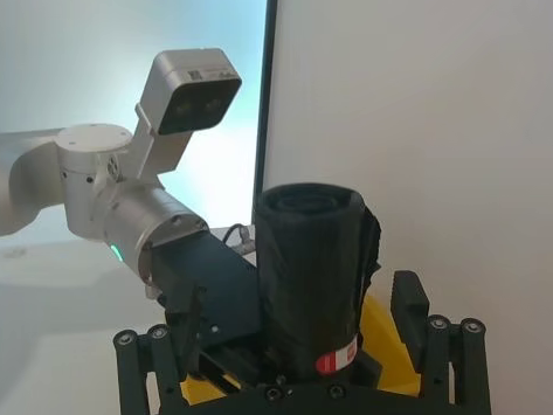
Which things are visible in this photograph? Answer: Robot arm with camera, black cylindrical object, yellow object, black gripper fingers
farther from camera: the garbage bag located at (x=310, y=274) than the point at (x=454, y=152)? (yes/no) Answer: no
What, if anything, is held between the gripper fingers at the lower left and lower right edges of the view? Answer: Nothing appears to be gripped by them
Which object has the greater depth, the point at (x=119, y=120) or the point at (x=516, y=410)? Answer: the point at (x=119, y=120)
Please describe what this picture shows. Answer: A silver robot arm with a mounted camera reaches toward a black cylindrical object bearing a red and white label, with black gripper fingers in the foreground and a yellow object behind.
